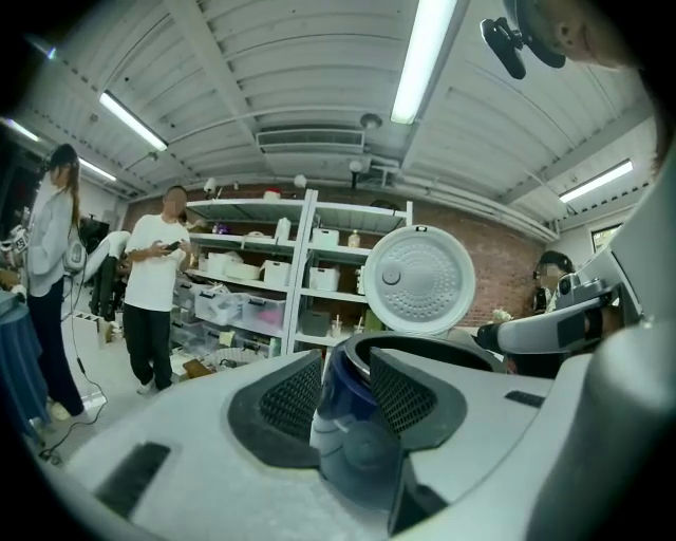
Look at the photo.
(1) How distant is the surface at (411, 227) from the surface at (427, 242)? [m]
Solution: 0.05m.
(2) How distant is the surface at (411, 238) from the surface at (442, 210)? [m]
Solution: 2.32m.
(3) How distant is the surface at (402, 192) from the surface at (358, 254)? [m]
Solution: 1.29m.
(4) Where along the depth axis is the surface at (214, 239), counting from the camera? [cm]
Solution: 147cm.
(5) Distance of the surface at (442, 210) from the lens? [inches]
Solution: 83in.
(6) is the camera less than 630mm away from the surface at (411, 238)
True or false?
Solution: True.
